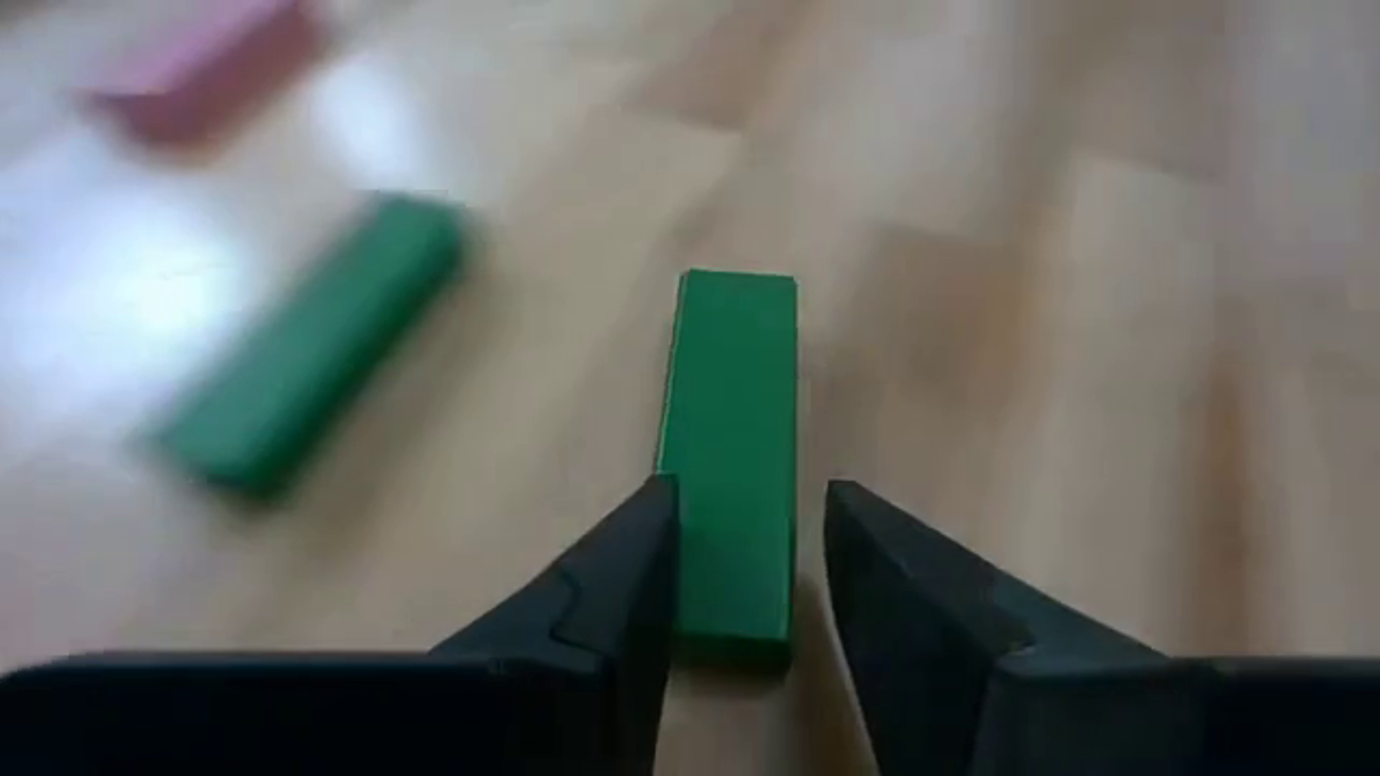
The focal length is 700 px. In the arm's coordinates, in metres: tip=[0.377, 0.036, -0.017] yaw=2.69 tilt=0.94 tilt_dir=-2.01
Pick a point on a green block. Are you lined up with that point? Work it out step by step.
Green block: pixel (729, 440)
Going straight down, the gripper lands at: (759, 515)
Offset right in the image ≈ -0.005 m
Offset up in the image ≈ 0.008 m
Image right, in the arm's axes = (cos(yaw), sin(yaw)) = (cos(2.69), sin(2.69)) = (-0.900, 0.436)
Image up, in the arm's axes = (-sin(yaw), cos(yaw)) = (-0.436, -0.900)
Move = offset right × image right + offset up × image up = -0.005 × (-0.900, 0.436) + 0.008 × (-0.436, -0.900) = (0.001, -0.009) m
Target = tip + move = (0.377, 0.036) + (0.001, -0.009) = (0.378, 0.027) m
Length of the move = √(0.001² + (-0.009)²) = 0.009 m
Lined up (within 0.02 m)? 0.009 < 0.02, so yes
